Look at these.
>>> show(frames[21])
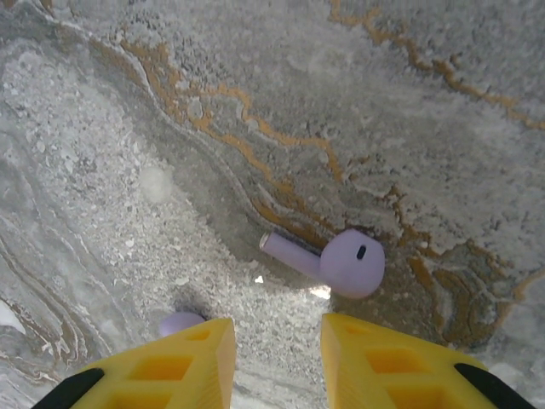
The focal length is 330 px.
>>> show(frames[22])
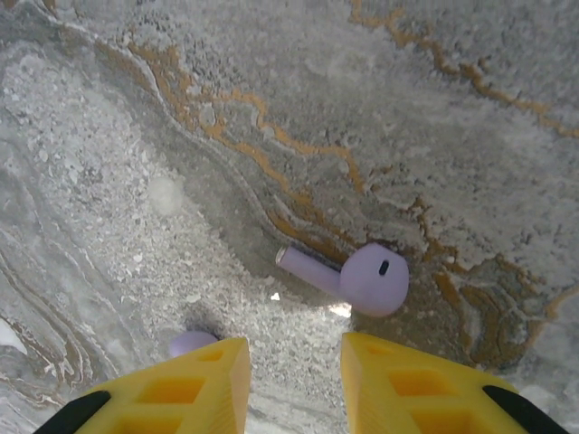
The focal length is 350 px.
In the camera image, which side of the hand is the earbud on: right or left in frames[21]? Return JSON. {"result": "left"}
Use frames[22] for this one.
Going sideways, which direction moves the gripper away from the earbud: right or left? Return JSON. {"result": "right"}
